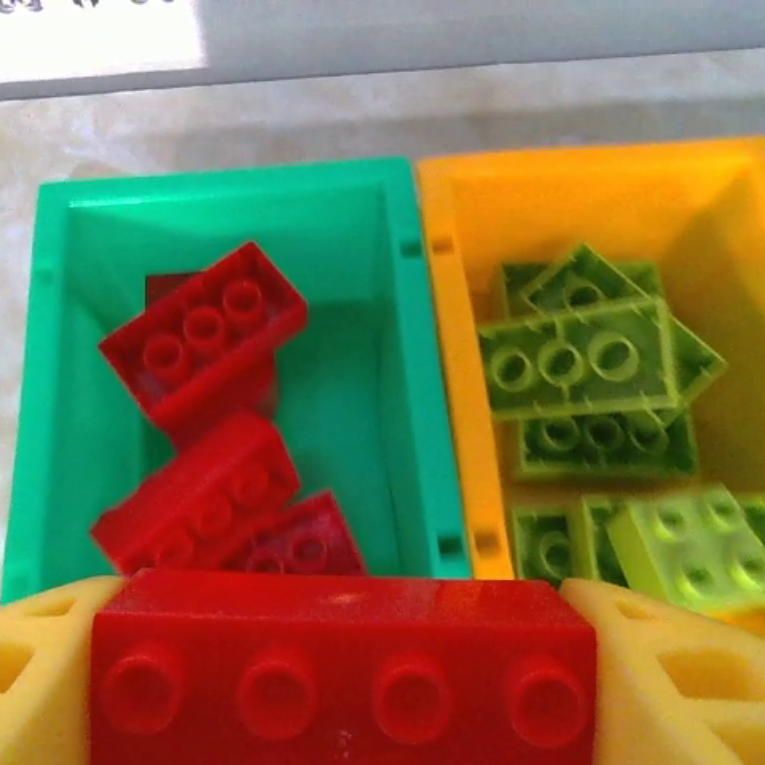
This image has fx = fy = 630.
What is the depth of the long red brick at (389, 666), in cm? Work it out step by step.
True size ≈ 5.6 cm
Endpoints: (90, 666), (595, 666)
Size in pixels = 595 - 90 = 505 px
Distance = focal length * true size / size in pixels = 630 * 5.6 / 505 = 7.0 cm
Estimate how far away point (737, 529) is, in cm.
17.3
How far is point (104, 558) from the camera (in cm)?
19.7
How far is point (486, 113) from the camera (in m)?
0.307
